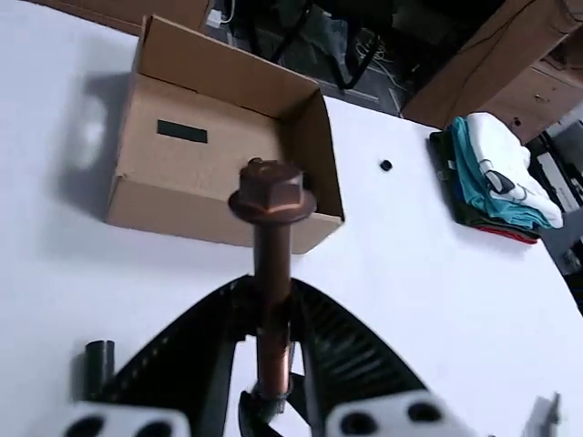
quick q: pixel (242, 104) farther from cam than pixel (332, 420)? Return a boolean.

true

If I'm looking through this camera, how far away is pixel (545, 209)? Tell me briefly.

Maybe 552 mm.

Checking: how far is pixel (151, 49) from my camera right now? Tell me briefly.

Depth: 392 mm.

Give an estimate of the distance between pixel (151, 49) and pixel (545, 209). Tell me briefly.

Around 519 mm, point to point.

